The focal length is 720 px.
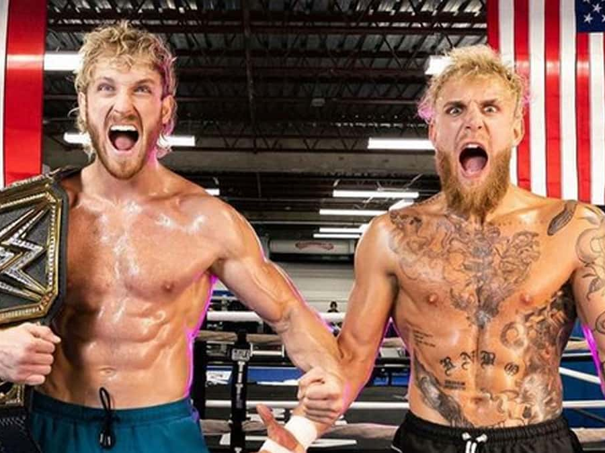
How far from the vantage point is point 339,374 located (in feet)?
5.63

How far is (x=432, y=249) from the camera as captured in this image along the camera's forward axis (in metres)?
1.89

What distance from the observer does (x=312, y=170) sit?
43.6 feet

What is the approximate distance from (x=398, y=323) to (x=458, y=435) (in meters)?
0.33

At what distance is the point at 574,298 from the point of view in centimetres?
182

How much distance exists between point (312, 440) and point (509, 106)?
97 cm

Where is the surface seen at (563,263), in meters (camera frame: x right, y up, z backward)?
(0.66, -0.09, -1.80)

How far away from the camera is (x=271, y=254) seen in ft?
78.1

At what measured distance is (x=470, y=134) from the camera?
1.79 meters

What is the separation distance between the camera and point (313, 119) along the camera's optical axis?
12968mm

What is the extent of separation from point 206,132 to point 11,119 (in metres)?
10.6

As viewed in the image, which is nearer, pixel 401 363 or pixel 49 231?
pixel 49 231

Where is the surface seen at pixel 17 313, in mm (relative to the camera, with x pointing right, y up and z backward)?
(-605, -185, -1529)

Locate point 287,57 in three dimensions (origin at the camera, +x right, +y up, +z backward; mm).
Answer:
(-209, 2341, -9954)

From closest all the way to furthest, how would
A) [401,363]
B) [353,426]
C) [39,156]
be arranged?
[353,426]
[39,156]
[401,363]

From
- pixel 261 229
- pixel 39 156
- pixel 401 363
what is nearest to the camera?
pixel 39 156

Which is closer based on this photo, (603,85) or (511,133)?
(511,133)

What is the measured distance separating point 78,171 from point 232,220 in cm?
44

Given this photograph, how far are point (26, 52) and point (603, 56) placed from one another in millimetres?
3005

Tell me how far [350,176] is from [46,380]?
46.1 ft

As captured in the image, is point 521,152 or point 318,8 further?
point 318,8

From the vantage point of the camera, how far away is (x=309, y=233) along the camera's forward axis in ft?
81.6

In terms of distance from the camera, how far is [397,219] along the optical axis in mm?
1968
